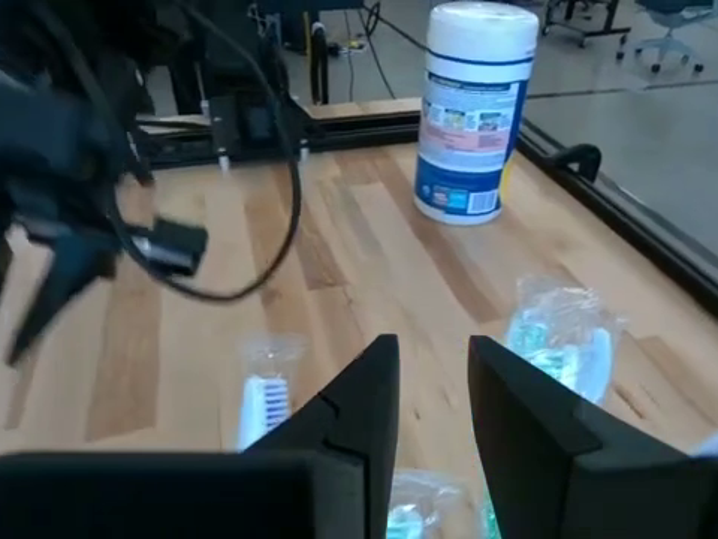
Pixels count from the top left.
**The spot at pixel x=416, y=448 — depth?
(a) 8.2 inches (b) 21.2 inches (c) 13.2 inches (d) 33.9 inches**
(c)

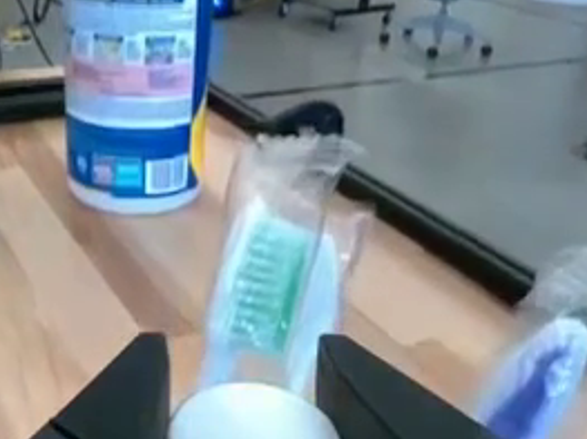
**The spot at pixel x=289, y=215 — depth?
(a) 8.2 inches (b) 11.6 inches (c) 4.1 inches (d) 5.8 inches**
(d)

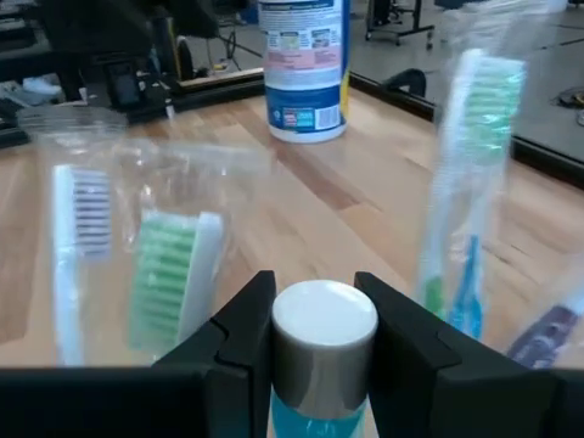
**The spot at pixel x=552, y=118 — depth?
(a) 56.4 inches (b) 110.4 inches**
(b)

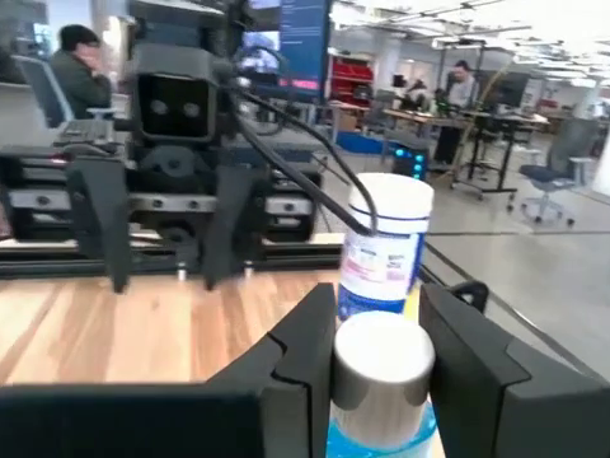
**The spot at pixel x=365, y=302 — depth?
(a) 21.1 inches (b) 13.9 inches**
(a)

